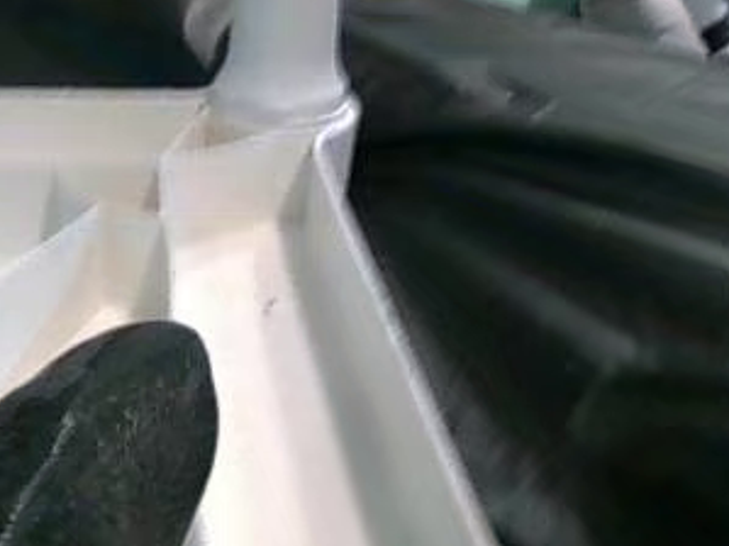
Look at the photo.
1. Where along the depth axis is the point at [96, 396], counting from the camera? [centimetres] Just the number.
7.9
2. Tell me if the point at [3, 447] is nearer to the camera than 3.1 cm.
no
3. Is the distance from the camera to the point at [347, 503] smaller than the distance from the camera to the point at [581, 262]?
yes
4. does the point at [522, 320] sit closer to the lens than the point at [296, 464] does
no
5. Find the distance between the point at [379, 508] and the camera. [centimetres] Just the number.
18.8
